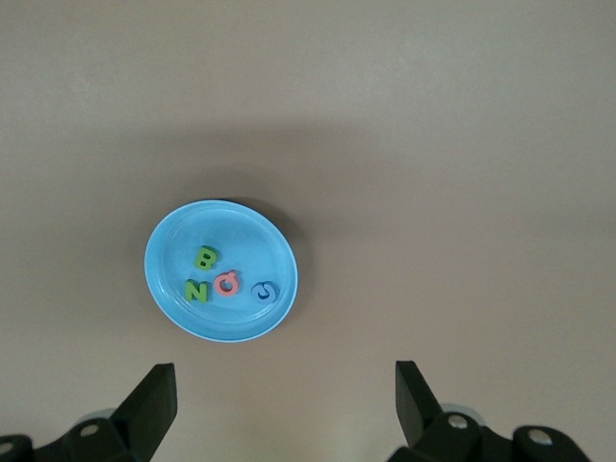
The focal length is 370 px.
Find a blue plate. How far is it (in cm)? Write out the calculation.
Position in the image: (221, 267)
Endpoints: (166, 216), (276, 326)
Size in the image = sqrt((276 - 166)^2 + (326 - 216)^2) = 156 px
True size ≈ 19.8 cm
Distance from the camera = focal length * true size / size in the image = 370 * 19.8 / 156 = 47.0 cm
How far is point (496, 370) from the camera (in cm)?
51.6
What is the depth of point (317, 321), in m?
0.514
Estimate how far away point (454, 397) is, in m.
0.536
